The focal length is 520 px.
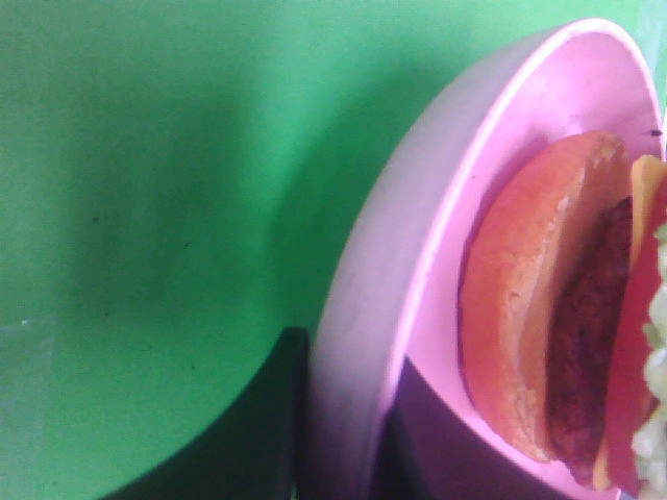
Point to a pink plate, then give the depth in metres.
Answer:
(417, 261), 0.089 metres

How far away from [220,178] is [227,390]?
0.060 meters

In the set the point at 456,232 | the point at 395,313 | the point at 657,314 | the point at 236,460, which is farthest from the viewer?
the point at 456,232

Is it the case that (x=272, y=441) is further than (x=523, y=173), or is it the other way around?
(x=523, y=173)

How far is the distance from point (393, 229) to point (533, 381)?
0.267 ft

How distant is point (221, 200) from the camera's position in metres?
0.138

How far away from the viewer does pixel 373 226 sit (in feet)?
0.327

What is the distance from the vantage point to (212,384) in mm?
145

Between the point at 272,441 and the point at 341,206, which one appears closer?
the point at 272,441

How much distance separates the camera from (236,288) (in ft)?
0.476

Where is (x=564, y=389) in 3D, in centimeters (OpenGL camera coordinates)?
(6.6, -4.5, -15.0)

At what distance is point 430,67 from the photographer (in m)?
0.178

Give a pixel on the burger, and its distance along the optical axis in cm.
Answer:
(552, 314), 15.2 cm

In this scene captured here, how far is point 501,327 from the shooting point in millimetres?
147

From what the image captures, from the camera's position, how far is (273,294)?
153 mm

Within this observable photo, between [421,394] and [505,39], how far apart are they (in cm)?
15.7

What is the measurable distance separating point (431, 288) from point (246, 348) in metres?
0.056

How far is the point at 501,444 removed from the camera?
0.171 m

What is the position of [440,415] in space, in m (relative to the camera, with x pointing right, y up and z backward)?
(0.017, -0.029, -0.083)
